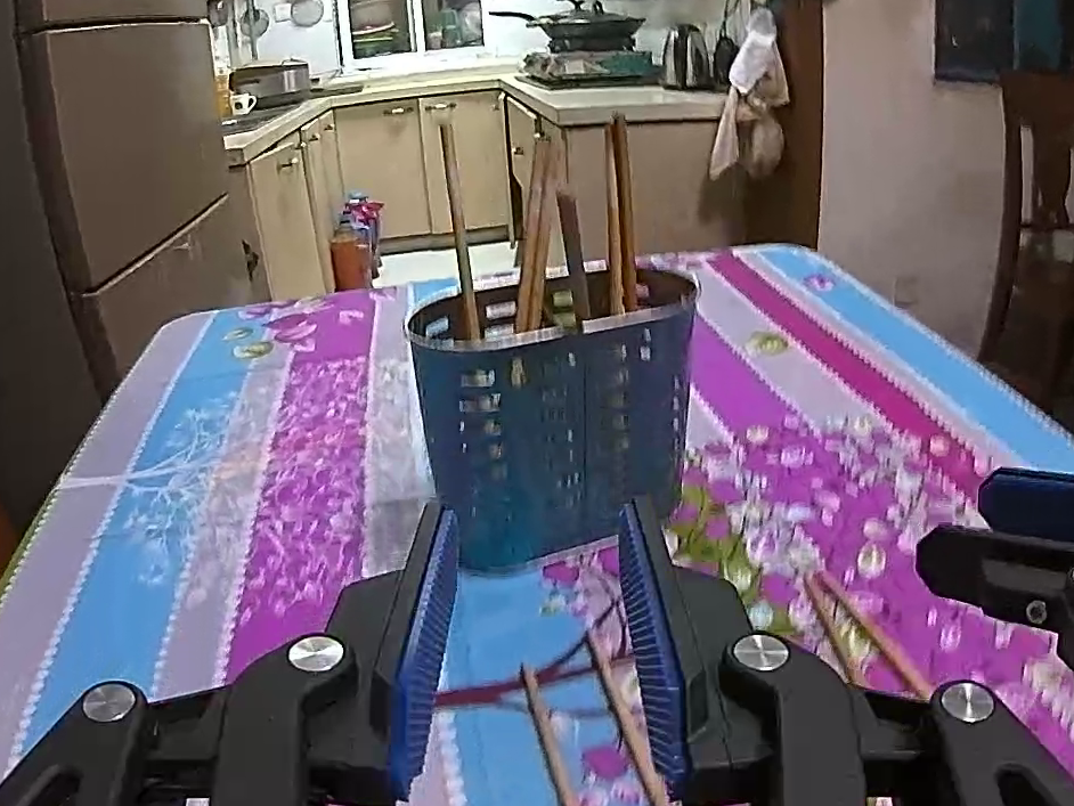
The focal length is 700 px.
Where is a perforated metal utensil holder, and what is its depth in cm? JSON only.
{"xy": [546, 431], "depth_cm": 34.4}
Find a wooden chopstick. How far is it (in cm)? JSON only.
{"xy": [534, 698], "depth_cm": 29.5}
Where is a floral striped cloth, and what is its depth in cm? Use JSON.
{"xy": [254, 466], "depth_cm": 47.9}
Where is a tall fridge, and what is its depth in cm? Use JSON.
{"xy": [90, 122], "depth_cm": 77.1}
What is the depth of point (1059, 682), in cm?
24.9
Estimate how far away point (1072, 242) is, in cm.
165.0
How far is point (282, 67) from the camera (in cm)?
276.2
